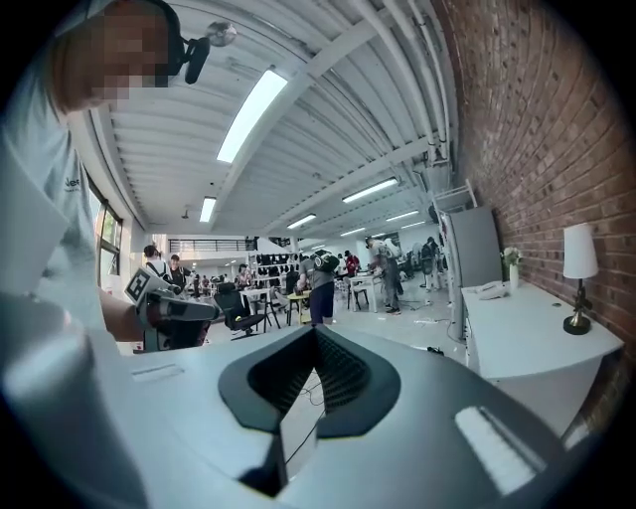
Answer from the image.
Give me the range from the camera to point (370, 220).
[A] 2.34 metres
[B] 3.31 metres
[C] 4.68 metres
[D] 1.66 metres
C
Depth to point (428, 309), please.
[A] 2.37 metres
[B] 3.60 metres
A
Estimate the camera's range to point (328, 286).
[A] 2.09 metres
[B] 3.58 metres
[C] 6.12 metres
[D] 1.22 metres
A
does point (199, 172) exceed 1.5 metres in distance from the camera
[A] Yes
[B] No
A
